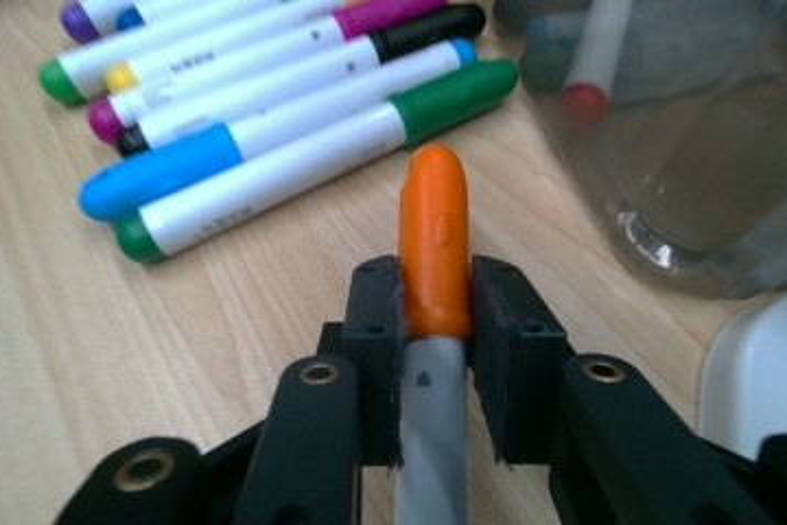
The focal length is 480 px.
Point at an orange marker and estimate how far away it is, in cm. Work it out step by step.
Pixel: (433, 235)
Endpoints: (398, 241), (468, 241)
Size in the image = 468 - 398 = 70 px
Real size ~ 1.6 cm
Distance from the camera = focal length * real size / size in the image = 480 * 1.6 / 70 = 11.0 cm
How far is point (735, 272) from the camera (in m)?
0.113
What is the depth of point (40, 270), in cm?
13.9
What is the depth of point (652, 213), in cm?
11.7
